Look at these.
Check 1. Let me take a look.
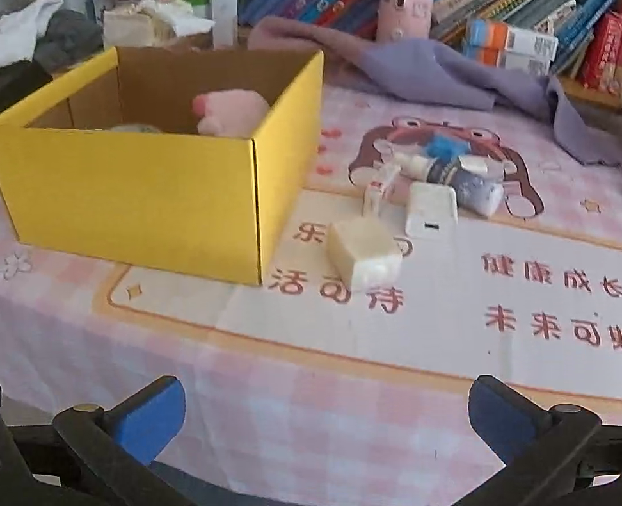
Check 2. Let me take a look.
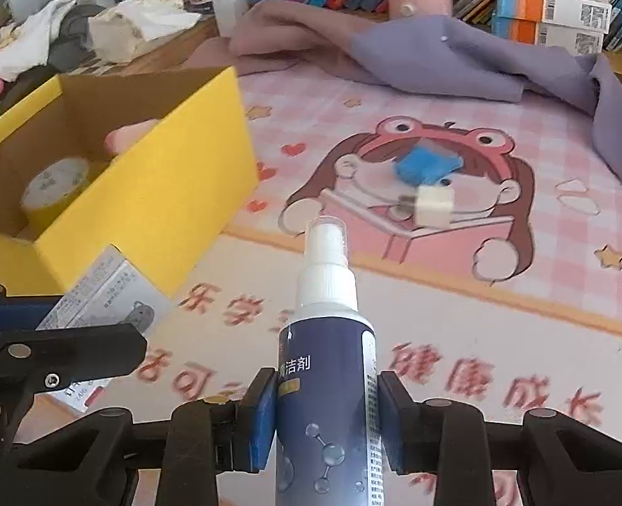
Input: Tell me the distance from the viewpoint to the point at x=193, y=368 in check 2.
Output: 307 millimetres
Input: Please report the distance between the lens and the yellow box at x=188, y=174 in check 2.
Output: 342 millimetres
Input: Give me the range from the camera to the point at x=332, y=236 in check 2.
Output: 171 millimetres
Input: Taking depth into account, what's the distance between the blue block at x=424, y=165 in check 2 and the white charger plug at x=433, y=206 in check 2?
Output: 66 millimetres
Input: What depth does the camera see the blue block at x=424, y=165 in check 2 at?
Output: 407 millimetres
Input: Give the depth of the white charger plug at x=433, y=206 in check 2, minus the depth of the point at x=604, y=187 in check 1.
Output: -150 millimetres
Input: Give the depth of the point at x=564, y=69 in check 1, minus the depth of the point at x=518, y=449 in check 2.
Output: 630 millimetres
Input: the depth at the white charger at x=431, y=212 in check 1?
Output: 395 millimetres
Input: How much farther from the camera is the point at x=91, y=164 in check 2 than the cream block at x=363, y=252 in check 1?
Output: 170 millimetres
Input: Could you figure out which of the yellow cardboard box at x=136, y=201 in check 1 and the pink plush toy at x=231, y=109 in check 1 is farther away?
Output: The pink plush toy
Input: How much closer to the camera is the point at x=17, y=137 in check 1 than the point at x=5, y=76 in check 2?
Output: 456 millimetres
